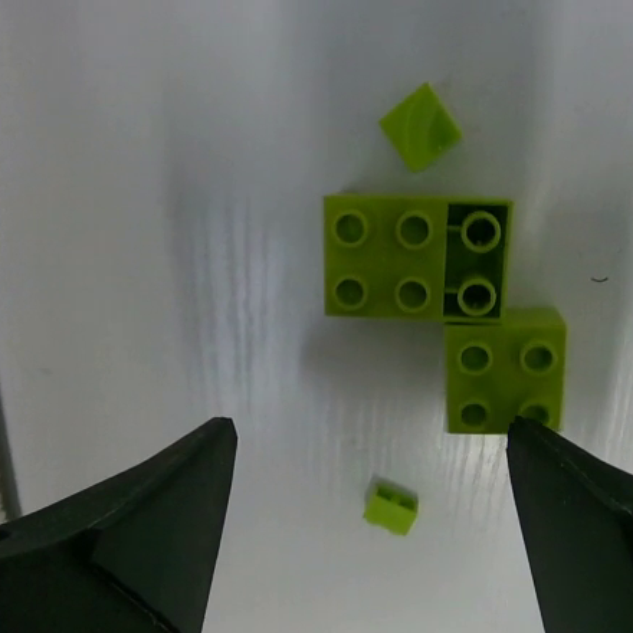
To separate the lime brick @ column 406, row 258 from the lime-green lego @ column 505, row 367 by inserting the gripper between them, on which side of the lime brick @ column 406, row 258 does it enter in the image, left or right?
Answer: right
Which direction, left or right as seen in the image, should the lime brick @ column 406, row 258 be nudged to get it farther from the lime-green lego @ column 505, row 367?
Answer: left
